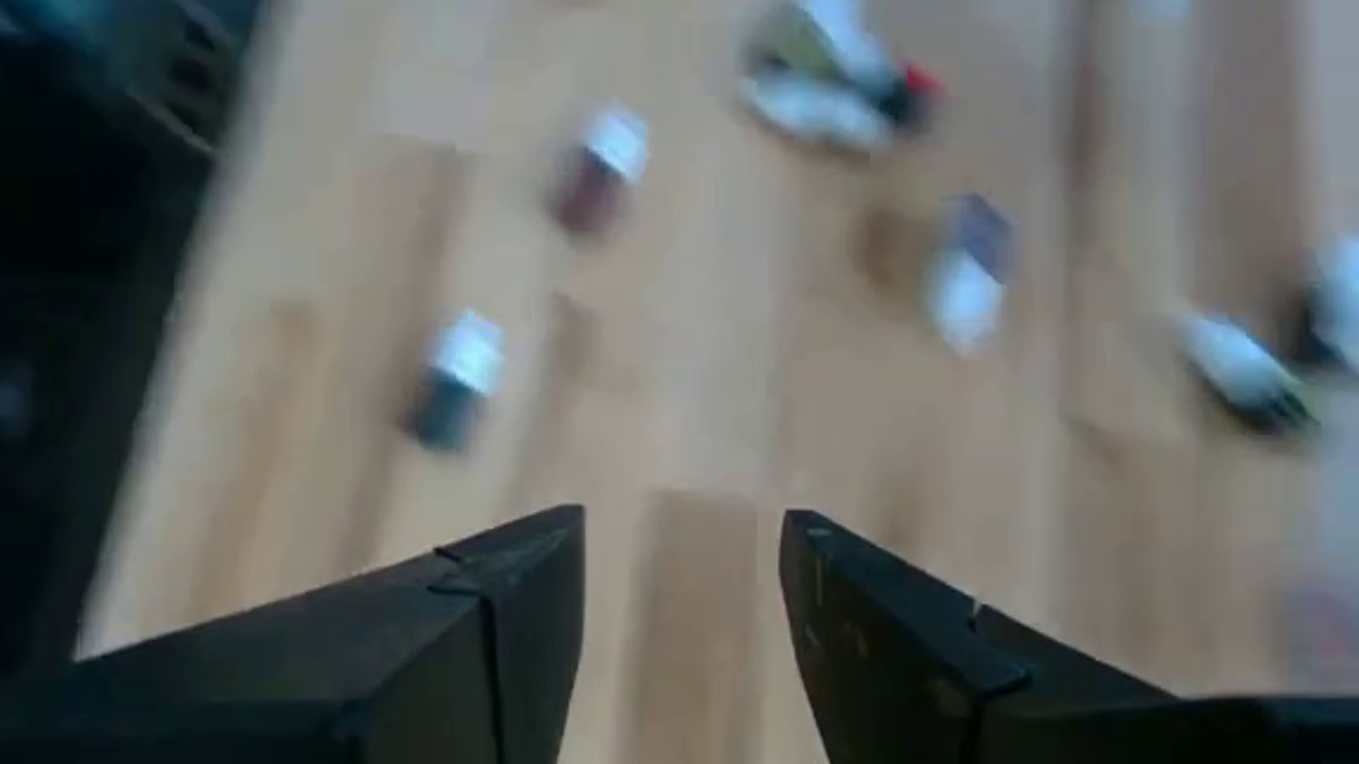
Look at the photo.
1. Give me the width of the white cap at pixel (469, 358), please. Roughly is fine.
around 2 centimetres
